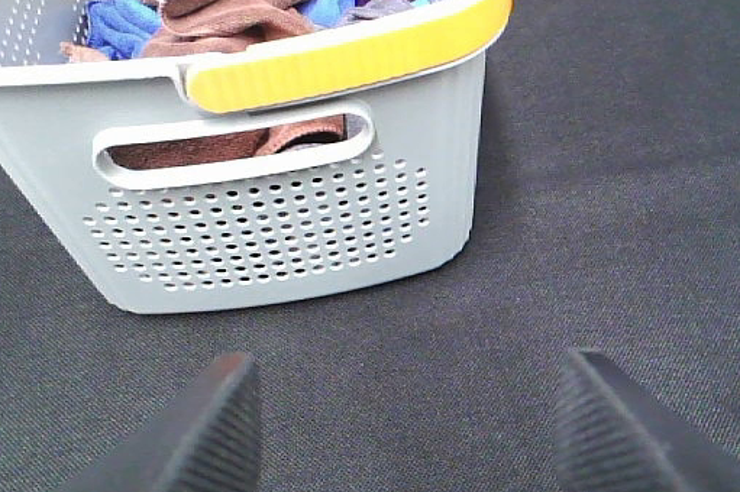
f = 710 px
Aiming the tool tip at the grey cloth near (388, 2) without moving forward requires 0.5 centimeters to the left and 3.3 centimeters up.
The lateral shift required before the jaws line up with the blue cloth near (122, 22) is 18.2 centimeters to the left.
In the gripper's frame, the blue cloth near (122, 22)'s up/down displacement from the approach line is 2.3 centimeters up.
